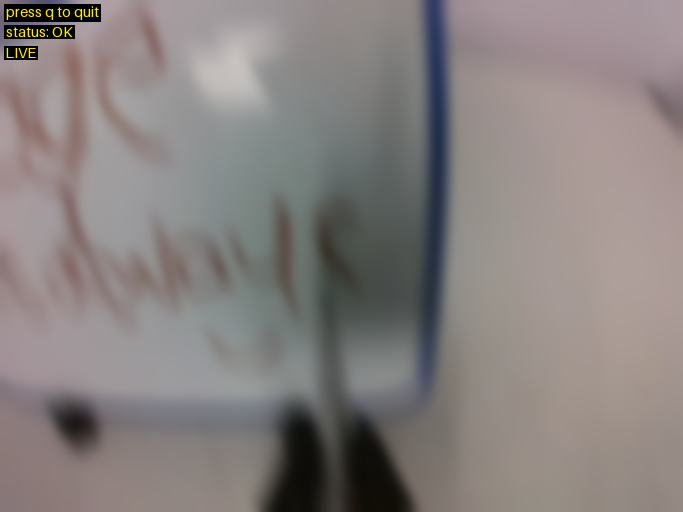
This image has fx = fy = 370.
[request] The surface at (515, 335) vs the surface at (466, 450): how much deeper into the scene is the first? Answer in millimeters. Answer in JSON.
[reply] {"estimate_mm": 34}
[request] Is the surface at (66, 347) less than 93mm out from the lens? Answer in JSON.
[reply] {"estimate": false}
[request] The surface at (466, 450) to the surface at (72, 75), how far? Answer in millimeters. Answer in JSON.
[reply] {"estimate_mm": 264}
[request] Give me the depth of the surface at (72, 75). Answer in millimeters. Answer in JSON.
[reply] {"estimate_mm": 94}
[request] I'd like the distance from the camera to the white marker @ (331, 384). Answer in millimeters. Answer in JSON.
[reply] {"estimate_mm": 107}
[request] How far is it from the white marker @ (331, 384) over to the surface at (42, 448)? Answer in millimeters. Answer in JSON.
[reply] {"estimate_mm": 261}
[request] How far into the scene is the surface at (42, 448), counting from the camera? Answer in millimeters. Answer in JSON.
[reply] {"estimate_mm": 193}
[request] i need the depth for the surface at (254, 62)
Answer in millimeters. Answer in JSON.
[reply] {"estimate_mm": 99}
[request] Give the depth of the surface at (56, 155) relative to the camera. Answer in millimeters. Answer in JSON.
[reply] {"estimate_mm": 109}
